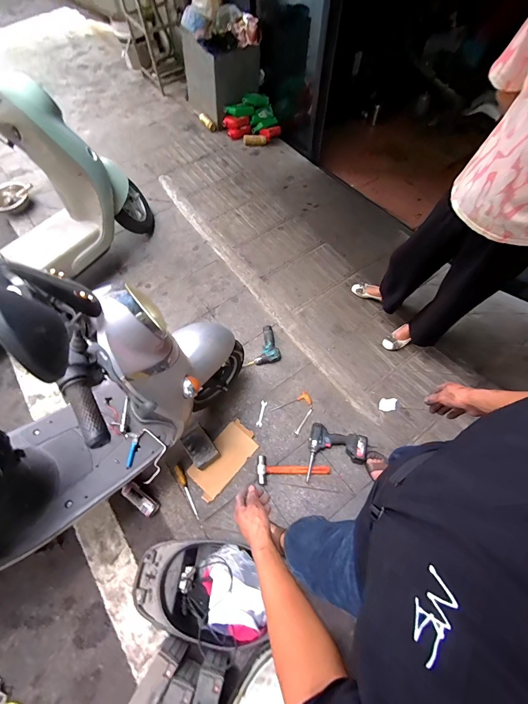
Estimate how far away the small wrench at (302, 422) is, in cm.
146.9
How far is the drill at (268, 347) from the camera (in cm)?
160.6
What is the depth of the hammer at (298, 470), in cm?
135.7
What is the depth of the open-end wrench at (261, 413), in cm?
149.3
